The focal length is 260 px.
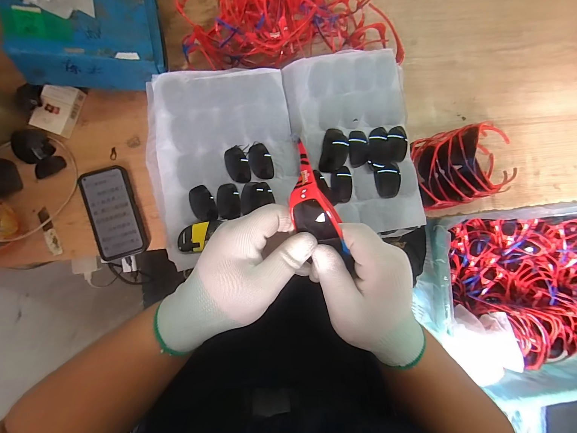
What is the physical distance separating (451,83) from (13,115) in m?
0.841

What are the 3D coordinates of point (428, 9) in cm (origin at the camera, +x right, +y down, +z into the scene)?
(30.0, -44.4, 55.0)

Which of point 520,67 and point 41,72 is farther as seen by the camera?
point 520,67

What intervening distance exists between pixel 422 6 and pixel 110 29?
1.979 ft

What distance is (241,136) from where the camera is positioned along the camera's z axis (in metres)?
0.387

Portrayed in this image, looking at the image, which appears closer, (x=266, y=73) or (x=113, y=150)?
(x=266, y=73)

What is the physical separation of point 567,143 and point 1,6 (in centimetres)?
103.7

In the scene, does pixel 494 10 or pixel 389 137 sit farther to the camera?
pixel 494 10

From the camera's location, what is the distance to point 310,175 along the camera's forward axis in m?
0.210

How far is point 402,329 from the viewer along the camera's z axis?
210 millimetres

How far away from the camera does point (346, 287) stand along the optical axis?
0.204 m

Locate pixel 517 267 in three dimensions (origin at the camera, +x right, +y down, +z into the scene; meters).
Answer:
(0.683, 0.154, 0.763)

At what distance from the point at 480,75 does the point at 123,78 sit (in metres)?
0.699

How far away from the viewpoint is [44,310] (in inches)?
24.52

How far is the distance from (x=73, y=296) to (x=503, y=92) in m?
1.177

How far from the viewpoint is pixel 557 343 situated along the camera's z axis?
27.90 inches

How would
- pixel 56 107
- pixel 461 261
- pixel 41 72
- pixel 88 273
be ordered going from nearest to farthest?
pixel 41 72
pixel 56 107
pixel 88 273
pixel 461 261

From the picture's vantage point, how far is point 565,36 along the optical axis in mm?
585

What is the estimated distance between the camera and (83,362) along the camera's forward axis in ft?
0.749

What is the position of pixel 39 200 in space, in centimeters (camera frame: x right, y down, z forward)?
(-46.0, -3.0, 47.3)

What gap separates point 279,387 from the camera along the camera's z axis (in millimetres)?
266

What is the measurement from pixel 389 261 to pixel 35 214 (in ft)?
2.003

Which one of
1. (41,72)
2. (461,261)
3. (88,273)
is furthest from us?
(461,261)
